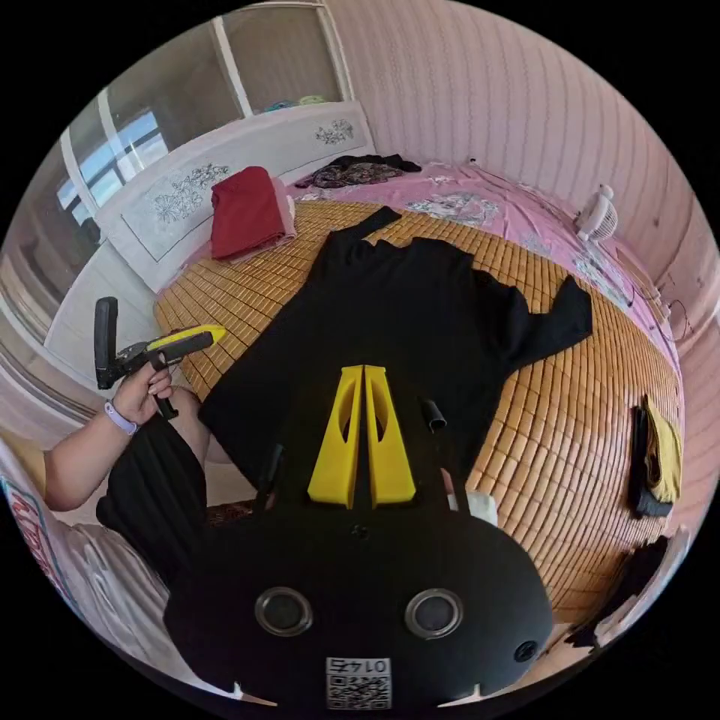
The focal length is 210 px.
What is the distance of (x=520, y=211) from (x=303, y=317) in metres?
0.904

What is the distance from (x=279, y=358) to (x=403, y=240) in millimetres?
417

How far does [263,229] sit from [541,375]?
0.725 meters

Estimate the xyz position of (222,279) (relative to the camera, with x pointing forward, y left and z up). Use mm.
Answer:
(516, 416, 264)

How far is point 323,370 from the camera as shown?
1.063ft

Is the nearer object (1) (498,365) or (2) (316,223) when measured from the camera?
(1) (498,365)

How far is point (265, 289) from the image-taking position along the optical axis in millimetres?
445

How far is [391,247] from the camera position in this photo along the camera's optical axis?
0.441 meters

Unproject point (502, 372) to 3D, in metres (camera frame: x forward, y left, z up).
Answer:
(0.281, -0.214, -0.006)

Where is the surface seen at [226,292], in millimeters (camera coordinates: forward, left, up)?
(477, 362, 203)

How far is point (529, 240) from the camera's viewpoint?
0.446 metres

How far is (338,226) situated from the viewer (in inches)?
21.51

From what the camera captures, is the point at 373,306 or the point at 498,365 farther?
the point at 373,306

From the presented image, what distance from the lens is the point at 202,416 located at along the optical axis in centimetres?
32.4

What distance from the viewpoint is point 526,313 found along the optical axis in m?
0.308

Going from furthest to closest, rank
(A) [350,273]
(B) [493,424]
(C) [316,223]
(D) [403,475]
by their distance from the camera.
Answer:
(C) [316,223] → (A) [350,273] → (B) [493,424] → (D) [403,475]

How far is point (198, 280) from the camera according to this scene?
552 mm

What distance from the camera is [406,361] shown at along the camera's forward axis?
31.4 centimetres

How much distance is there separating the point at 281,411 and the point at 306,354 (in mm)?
100

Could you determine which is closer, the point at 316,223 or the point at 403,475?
the point at 403,475

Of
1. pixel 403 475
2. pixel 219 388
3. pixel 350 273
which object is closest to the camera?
pixel 403 475

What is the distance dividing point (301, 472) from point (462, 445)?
9.88 inches

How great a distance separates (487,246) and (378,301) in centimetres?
35.7
